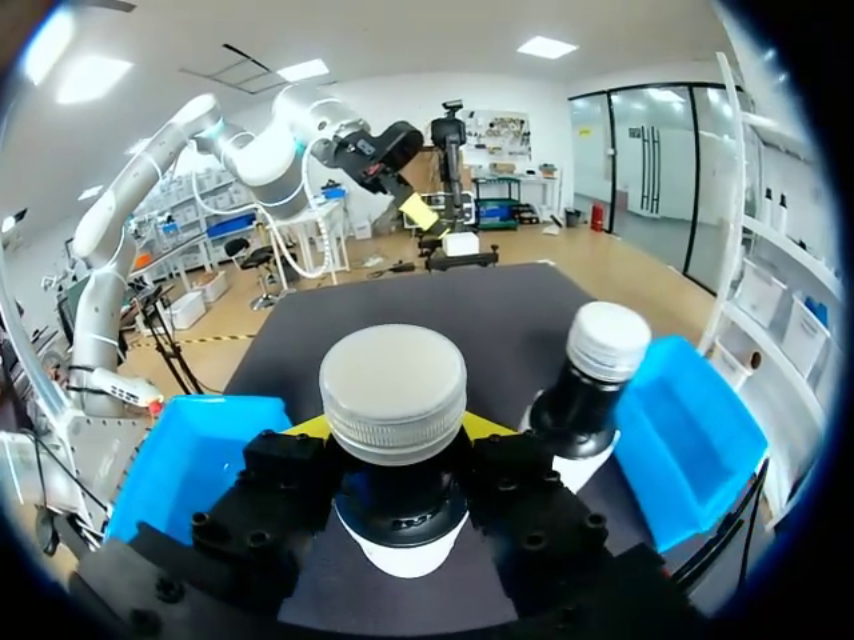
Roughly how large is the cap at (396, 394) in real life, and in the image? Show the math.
True size ~ 4.2 cm
Opposite edges: (322, 394), (465, 394)
Size in the image = 465 - 322 = 143 px
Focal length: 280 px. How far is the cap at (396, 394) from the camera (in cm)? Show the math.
Depth = focal length * true size / size in the image = 280 * 4.2 / 143 = 8.2 cm
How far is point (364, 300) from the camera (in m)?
0.573
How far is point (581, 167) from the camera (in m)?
3.753
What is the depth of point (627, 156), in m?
2.596
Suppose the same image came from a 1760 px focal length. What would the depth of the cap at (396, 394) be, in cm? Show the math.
Depth = focal length * true size / size in the image = 1760 * 4.2 / 143 = 51.7 cm
